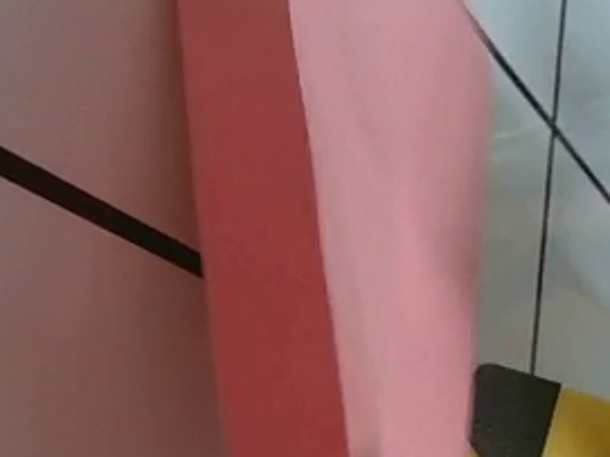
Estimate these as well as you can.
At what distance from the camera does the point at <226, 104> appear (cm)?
15.7 cm.
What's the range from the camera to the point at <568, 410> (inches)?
6.6 in.
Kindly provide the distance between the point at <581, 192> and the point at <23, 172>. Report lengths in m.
0.224 m.
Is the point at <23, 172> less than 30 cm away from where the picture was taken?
Yes.
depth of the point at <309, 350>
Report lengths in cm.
15.3 cm.
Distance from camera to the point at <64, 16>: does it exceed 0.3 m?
No.
